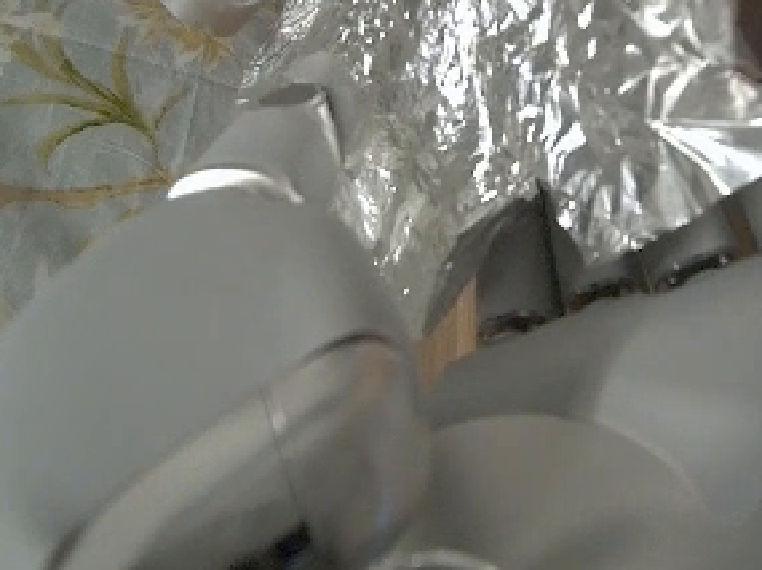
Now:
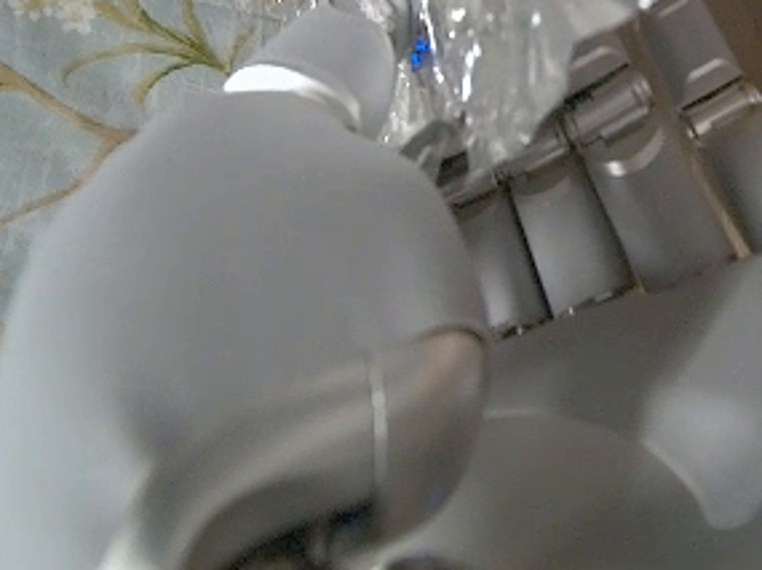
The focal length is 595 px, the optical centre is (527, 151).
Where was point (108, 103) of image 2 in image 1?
[5, 156]
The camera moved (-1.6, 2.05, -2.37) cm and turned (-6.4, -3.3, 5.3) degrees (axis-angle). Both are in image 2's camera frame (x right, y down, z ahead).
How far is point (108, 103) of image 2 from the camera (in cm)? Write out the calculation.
Same point in image 1: (5, 156)
Lens distortion: small
Corrected for the turn = (5, 156) rotated by (6.4, 3.3, -5.3) degrees = (62, 135)
Shift in x = 62 - 108 = -46 px
Pixels from centre = 62 - 527 = -465 px
Depth = (focal length * move right - pixels from centre * move ahead) / shift = (595 * (-1.6) - (-465) * (-2.37)) / (-46) = (-952 - 1102.05) / (-46) = -2054.05 / (-46) = 44.7 cm
